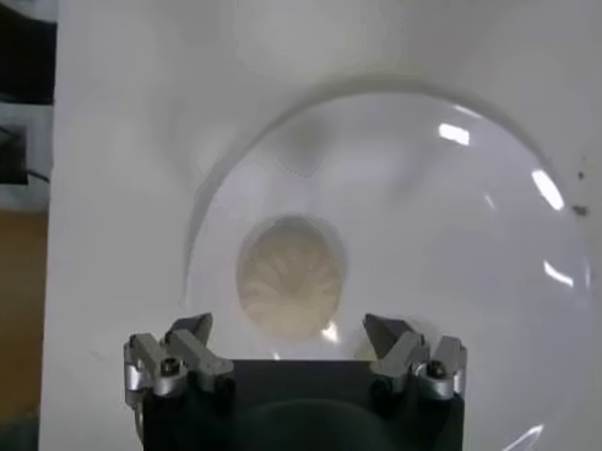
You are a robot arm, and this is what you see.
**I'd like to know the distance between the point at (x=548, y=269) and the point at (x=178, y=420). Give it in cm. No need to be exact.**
31 centimeters

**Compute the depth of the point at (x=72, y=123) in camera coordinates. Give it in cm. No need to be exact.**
31 centimeters

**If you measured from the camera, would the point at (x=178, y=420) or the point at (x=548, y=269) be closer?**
the point at (x=178, y=420)

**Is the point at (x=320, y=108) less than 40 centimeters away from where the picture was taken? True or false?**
true

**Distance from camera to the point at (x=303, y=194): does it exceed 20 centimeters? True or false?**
true

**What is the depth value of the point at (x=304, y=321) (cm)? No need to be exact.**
32 centimeters

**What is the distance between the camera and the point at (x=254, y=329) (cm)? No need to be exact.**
32 centimeters

